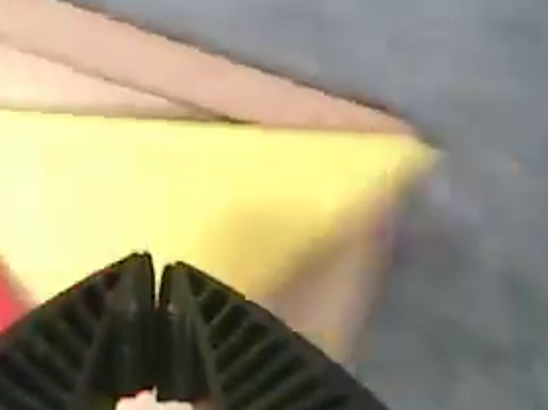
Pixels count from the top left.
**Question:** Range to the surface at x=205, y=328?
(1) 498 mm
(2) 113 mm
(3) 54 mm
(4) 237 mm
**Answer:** 2

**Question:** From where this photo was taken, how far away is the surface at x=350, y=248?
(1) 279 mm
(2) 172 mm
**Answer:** 2

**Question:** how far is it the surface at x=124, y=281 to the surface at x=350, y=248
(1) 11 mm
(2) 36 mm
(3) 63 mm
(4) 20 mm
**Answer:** 3

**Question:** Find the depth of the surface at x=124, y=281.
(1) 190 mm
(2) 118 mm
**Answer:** 2

